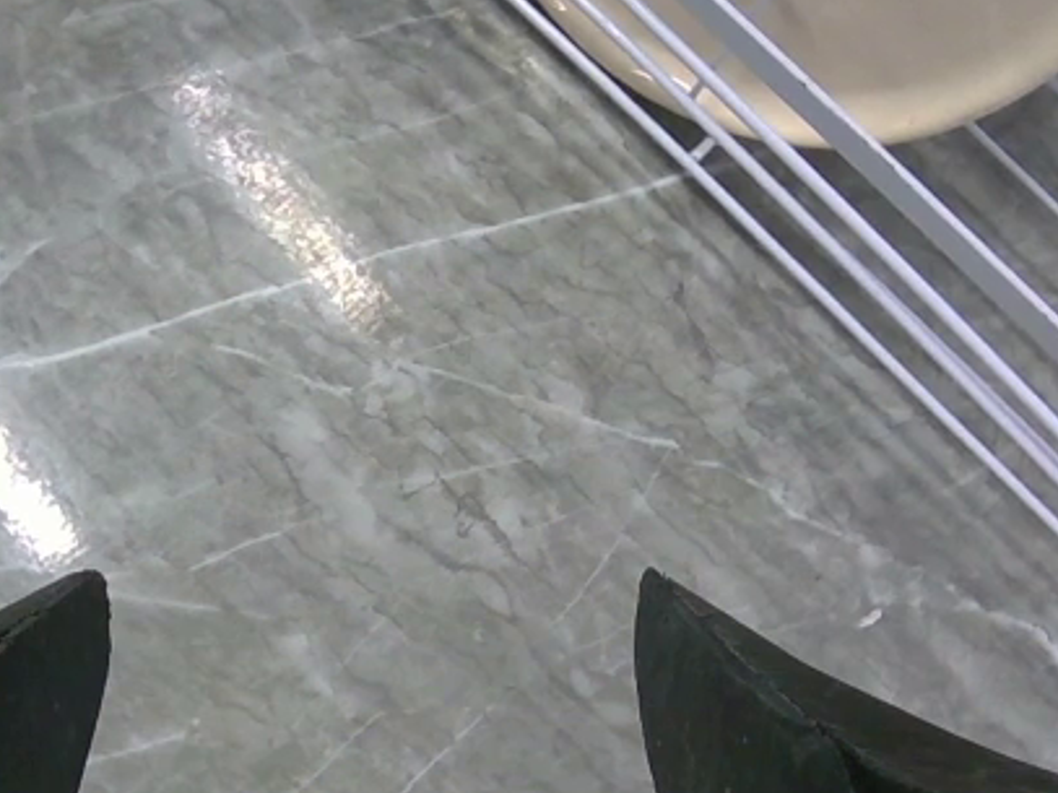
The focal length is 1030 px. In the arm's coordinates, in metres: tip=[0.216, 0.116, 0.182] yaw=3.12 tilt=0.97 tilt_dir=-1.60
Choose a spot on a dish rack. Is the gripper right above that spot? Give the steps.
Dish rack: at (853, 230)
Spot straight below the gripper: (380, 583)
Error right in the image ~ 0.141 m
Error up in the image ~ 0.105 m
Image right, in the arm's axes = (cos(yaw), sin(yaw)) = (cos(3.12), sin(3.12)) = (-1.000, 0.022)
Image up, in the arm's axes = (-sin(yaw), cos(yaw)) = (-0.022, -1.000)
Move = error right * image right + error up * image up = 0.141 * (-1.000, 0.022) + 0.105 * (-0.022, -1.000) = (-0.143, -0.102) m
Target = tip + move = (0.216, 0.116) + (-0.143, -0.102) = (0.073, 0.014) m
Distance to move = sqrt((-0.143)**2 + (-0.102)**2) = 0.176 m
Lined up (within 0.02 m)? 0.176 >= 0.02, so no
